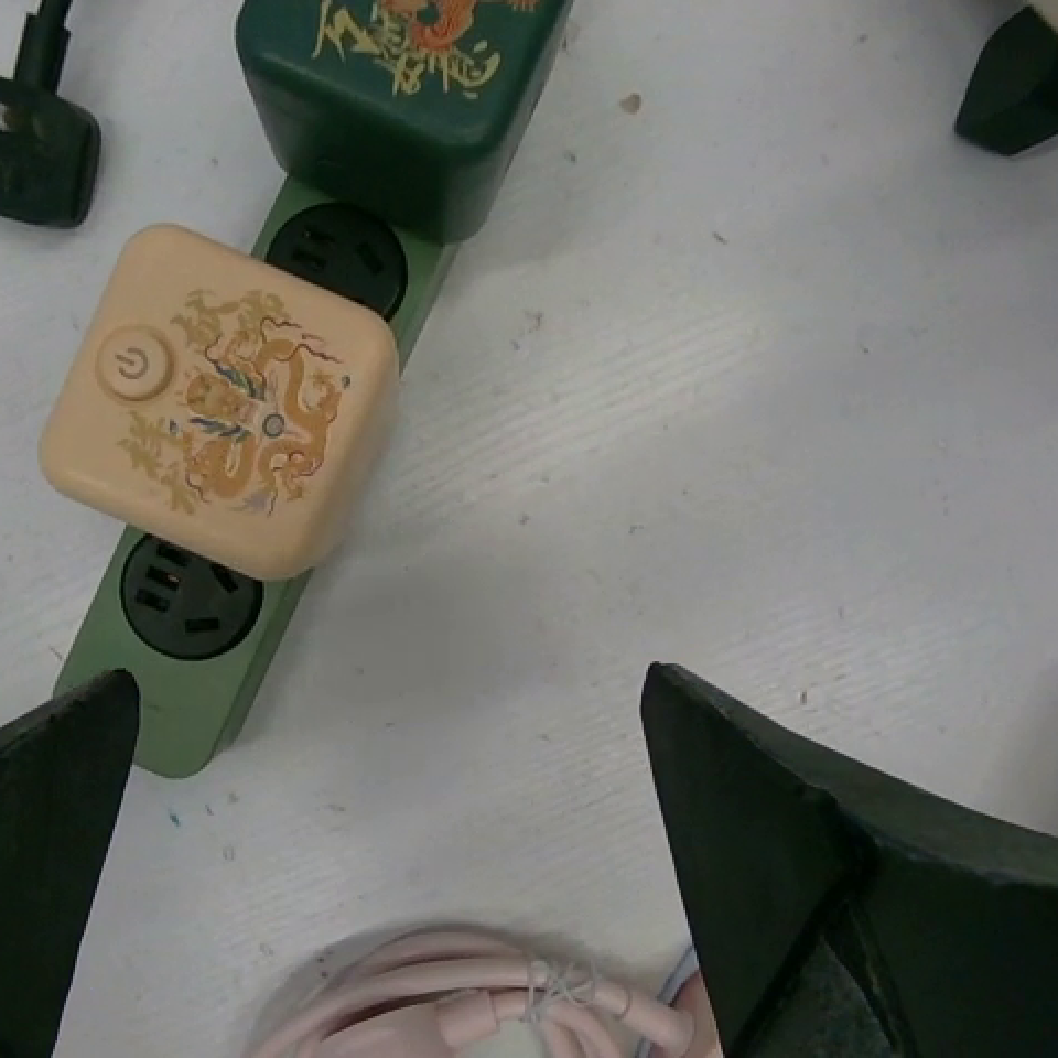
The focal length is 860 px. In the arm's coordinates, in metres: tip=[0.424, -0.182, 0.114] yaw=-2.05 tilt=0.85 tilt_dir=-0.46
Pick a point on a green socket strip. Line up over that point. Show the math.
Green socket strip: at (197, 704)
Spot straight below the gripper: (415, 623)
Offset right in the image ≈ -0.056 m
Offset up in the image ≈ -0.019 m
Image right, in the arm's axes = (cos(yaw), sin(yaw)) = (cos(-2.05), sin(-2.05)) = (-0.461, -0.887)
Image up, in the arm's axes = (-sin(yaw), cos(yaw)) = (0.887, -0.461)
Move = offset right · image right + offset up · image up = -0.056 · (-0.461, -0.887) + (-0.019) · (0.887, -0.461) = (0.009, 0.058) m
Goal = tip + move = (0.424, -0.182) + (0.009, 0.058) = (0.433, -0.124) m
Length of the move = √(0.009² + 0.058²) = 0.059 m
Lined up before the move (within 0.02 m)? 0.059 ≥ 0.02, so no
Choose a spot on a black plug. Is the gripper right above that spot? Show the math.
Black plug: at (20, 148)
Spot straight below the gripper: (415, 623)
Offset right in the image ≈ -0.104 m
Offset up in the image ≈ 0.127 m
Image right, in the arm's axes = (cos(yaw), sin(yaw)) = (cos(-2.05), sin(-2.05)) = (-0.461, -0.887)
Image up, in the arm's axes = (-sin(yaw), cos(yaw)) = (0.887, -0.461)
Move = offset right · image right + offset up · image up = -0.104 · (-0.461, -0.887) + 0.127 · (0.887, -0.461) = (0.161, 0.034) m
Goal = tip + move = (0.424, -0.182) + (0.161, 0.034) = (0.585, -0.148) m
Length of the move = √(0.161² + 0.034²) = 0.165 m
Lined up (within 0.02 m)? 0.165 ≥ 0.02, so no
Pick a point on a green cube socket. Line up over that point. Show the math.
Green cube socket: at (393, 104)
Spot straight below the gripper: (415, 623)
Offset right in the image ≈ -0.001 m
Offset up in the image ≈ 0.106 m
Image right, in the arm's axes = (cos(yaw), sin(yaw)) = (cos(-2.05), sin(-2.05)) = (-0.461, -0.887)
Image up, in the arm's axes = (-sin(yaw), cos(yaw)) = (0.887, -0.461)
Move = offset right · image right + offset up · image up = -0.001 · (-0.461, -0.887) + 0.106 · (0.887, -0.461) = (0.094, -0.048) m
Goal = tip + move = (0.424, -0.182) + (0.094, -0.048) = (0.518, -0.230) m
Length of the move = √(0.094² + (-0.048)²) = 0.106 m
Lined up before the move (within 0.02 m)? 0.106 ≥ 0.02, so no
